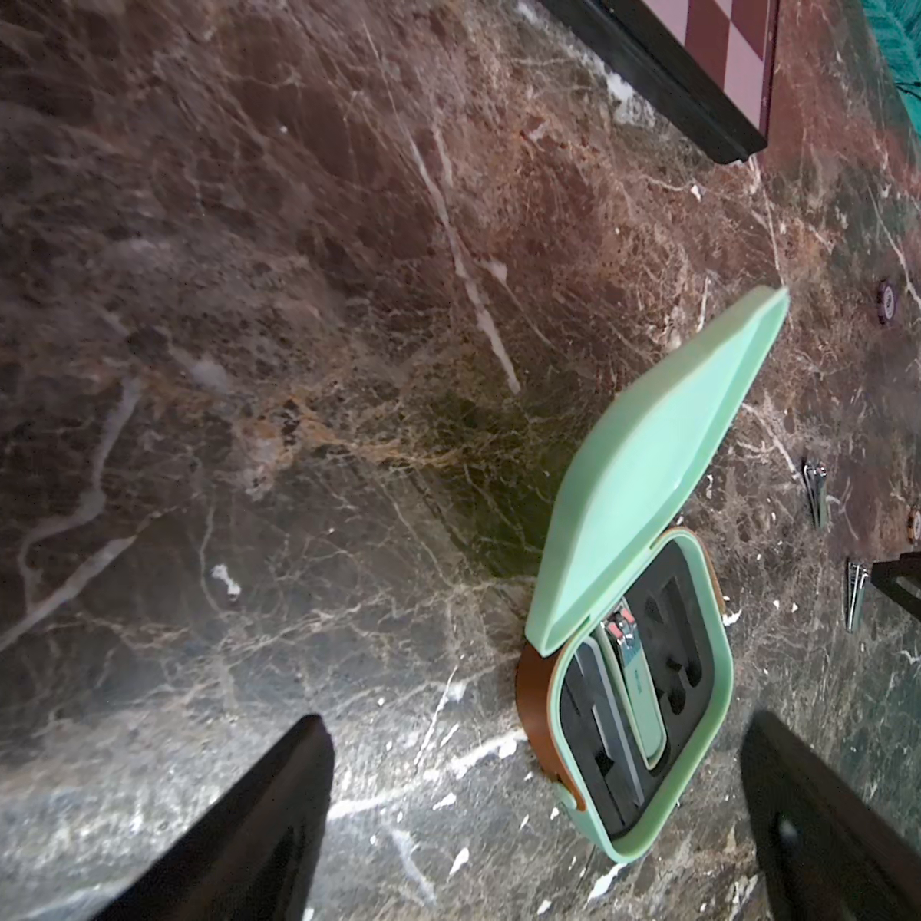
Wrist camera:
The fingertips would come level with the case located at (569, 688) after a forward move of 7.0 centimeters.
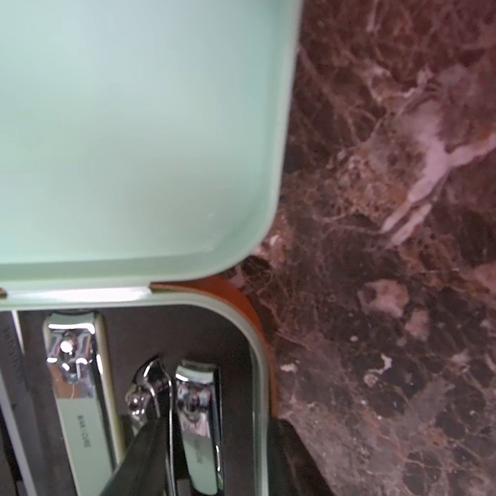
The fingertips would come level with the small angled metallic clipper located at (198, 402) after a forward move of 0.9 centimeters.
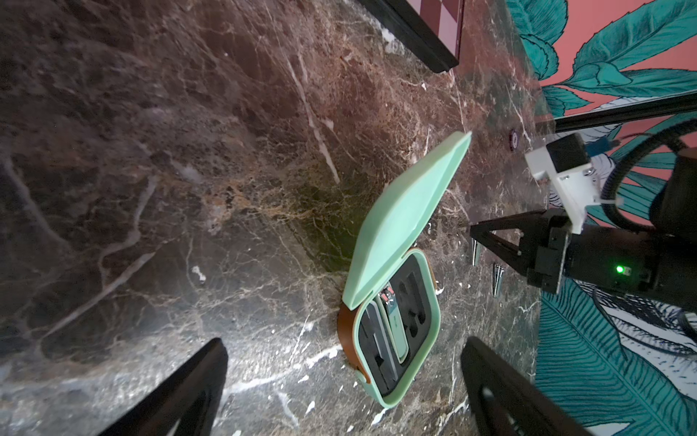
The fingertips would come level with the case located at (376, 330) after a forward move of 7.4 centimeters.
